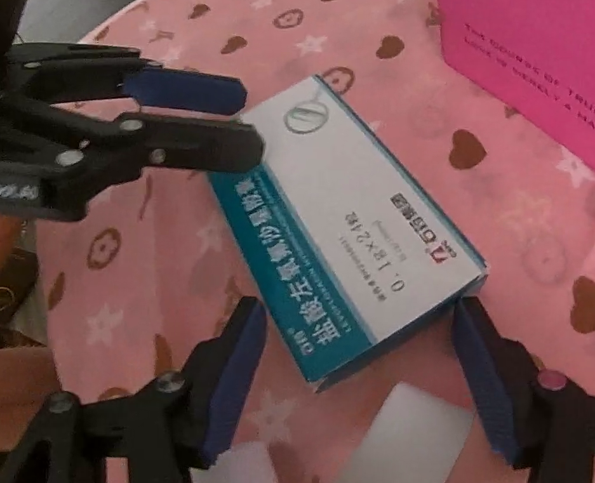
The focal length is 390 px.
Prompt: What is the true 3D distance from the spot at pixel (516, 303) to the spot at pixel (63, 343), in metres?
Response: 0.196 metres

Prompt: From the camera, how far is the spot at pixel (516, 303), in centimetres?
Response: 11.5 centimetres

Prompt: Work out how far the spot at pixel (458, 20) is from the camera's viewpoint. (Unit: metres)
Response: 0.139 metres

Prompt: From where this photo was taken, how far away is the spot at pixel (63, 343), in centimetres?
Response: 16.2 centimetres

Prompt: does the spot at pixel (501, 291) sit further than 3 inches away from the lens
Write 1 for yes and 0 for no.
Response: 1

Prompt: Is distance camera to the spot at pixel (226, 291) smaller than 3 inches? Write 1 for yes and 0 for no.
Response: 0

